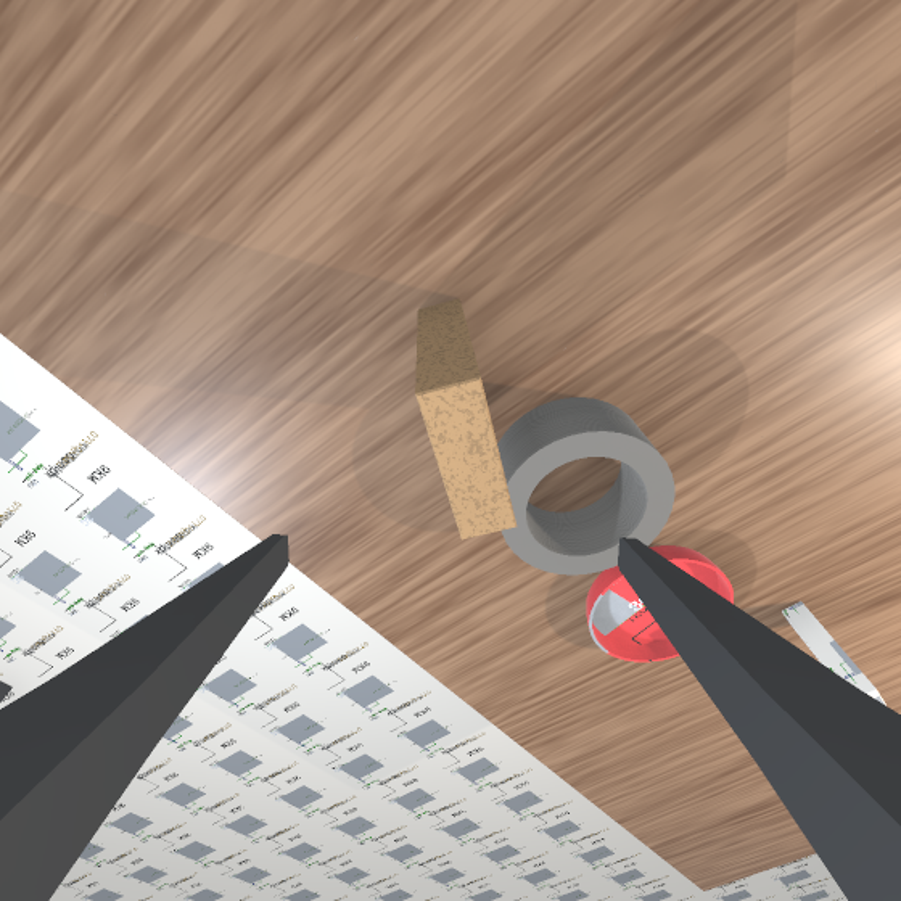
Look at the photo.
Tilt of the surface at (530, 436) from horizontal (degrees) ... 90
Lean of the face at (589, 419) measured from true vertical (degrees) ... 0
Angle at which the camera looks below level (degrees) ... 60
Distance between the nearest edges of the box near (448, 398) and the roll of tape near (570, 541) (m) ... 0.021
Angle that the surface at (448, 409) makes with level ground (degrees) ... 0
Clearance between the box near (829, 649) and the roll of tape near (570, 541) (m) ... 0.199
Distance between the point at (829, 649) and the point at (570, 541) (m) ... 0.239
